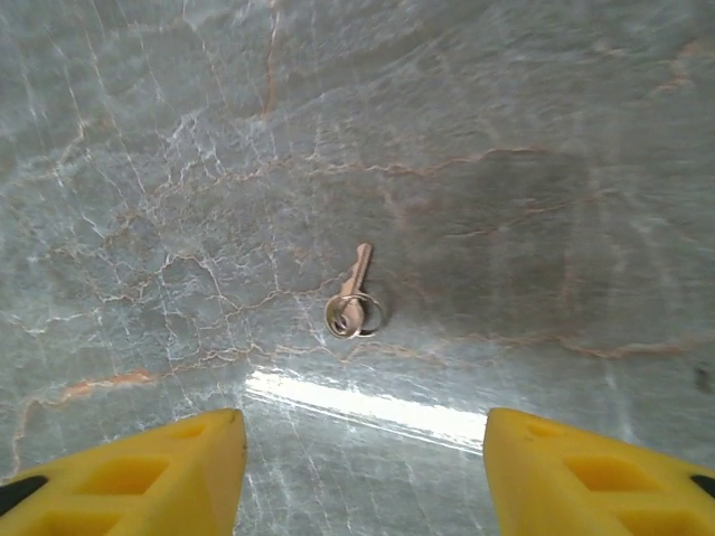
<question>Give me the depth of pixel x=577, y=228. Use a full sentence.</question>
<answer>The distance from the camera to pixel x=577, y=228 is 0.111 metres.</answer>
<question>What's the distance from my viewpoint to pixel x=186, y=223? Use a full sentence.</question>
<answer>The z-distance from the camera to pixel x=186, y=223 is 0.151 metres.</answer>
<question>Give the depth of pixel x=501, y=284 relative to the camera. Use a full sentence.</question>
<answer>Measured from the camera, pixel x=501, y=284 is 0.120 metres away.</answer>
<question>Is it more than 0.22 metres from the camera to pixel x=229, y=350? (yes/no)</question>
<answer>No.</answer>
